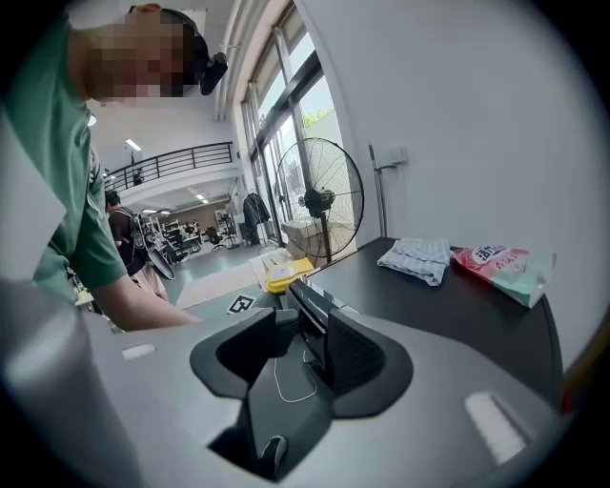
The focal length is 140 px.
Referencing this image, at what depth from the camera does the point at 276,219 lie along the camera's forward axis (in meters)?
3.142

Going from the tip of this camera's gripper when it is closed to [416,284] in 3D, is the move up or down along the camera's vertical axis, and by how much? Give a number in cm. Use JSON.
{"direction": "down", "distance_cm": 4.9}

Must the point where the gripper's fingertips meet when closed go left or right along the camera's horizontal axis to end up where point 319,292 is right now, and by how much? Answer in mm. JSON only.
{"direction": "right", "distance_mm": 48}

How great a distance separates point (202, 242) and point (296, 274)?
587.3cm

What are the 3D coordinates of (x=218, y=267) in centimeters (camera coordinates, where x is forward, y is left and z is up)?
(289.9, 184.1, -65.7)

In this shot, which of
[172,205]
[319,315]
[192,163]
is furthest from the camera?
[172,205]

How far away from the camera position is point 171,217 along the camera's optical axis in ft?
15.405

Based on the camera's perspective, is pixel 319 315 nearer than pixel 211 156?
Yes

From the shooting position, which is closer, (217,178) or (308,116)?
(308,116)

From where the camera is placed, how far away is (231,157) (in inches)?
153.32

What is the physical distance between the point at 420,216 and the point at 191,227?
258.75 inches

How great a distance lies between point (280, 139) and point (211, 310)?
2702 millimetres

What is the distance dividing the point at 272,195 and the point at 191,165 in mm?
2949

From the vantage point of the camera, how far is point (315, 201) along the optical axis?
0.877 m

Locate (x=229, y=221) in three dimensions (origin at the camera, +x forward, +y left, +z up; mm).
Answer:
(4689, 2531, 557)

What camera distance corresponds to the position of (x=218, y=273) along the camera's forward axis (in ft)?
8.538

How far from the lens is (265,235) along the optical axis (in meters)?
3.898

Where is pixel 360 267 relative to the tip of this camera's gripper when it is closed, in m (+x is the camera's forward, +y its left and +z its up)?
(0.290, -0.176, -0.033)

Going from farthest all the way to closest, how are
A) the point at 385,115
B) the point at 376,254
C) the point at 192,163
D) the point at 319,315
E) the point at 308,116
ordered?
the point at 192,163
the point at 308,116
the point at 385,115
the point at 376,254
the point at 319,315

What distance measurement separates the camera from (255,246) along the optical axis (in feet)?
12.728

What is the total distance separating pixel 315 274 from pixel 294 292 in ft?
0.306

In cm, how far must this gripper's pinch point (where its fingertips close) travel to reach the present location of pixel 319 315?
17.8

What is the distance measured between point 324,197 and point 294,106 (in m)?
1.603

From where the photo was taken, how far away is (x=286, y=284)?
90.7 cm

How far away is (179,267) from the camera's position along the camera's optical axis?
346.5cm

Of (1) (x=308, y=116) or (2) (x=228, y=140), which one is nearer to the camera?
(1) (x=308, y=116)

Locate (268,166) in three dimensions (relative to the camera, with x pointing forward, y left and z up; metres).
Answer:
(2.790, 0.705, 1.485)
